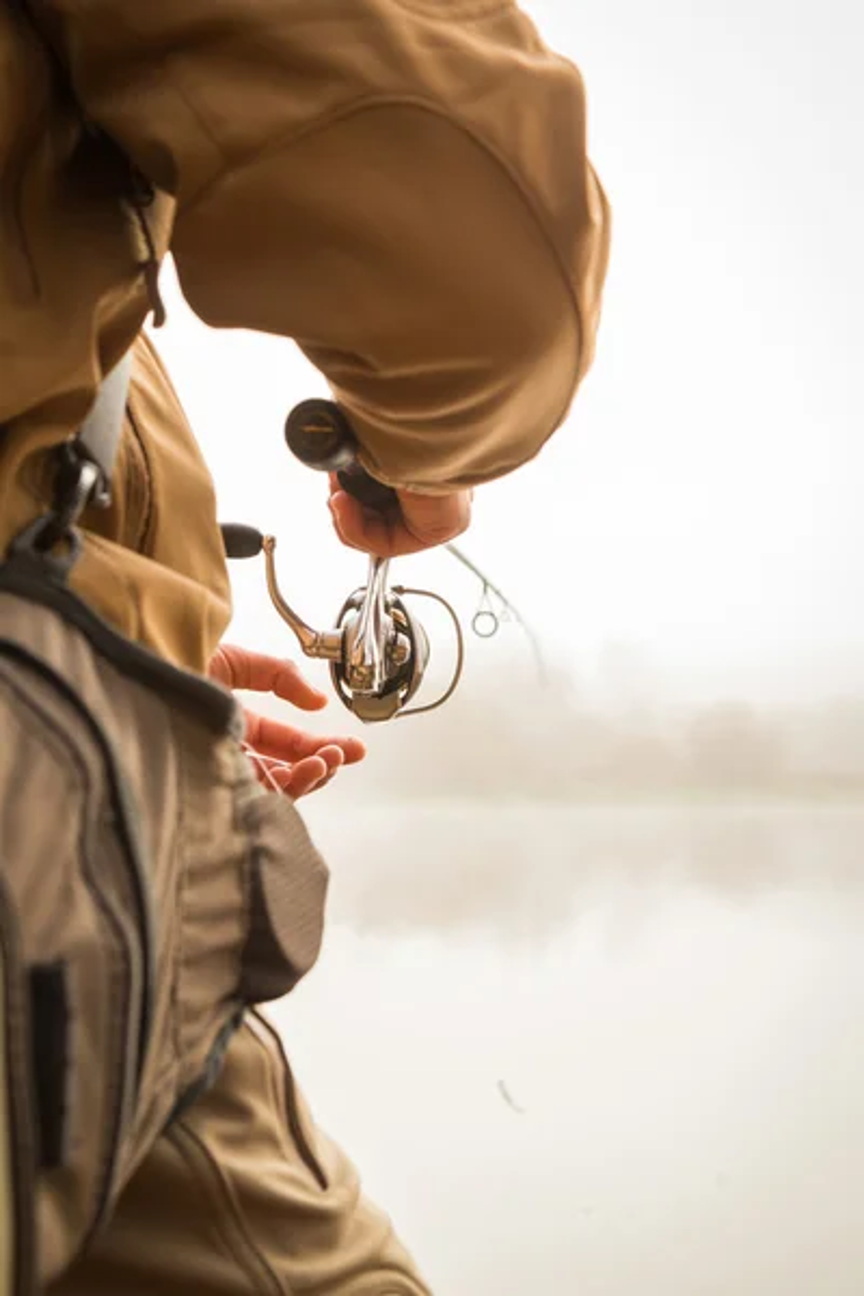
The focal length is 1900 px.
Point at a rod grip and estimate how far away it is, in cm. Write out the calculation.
Pixel: (333, 450)
Endpoints: (294, 407), (387, 510)
Span in pixels = √((387 − 294)² + (510 − 407)²) = 139 px
True span ≈ 7.8 cm
Distance = focal length × true span / span in pixels = 1900 × 7.8 / 139 = 106.6 cm
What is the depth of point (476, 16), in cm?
87.3
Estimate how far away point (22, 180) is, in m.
0.847
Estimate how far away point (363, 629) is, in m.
1.307
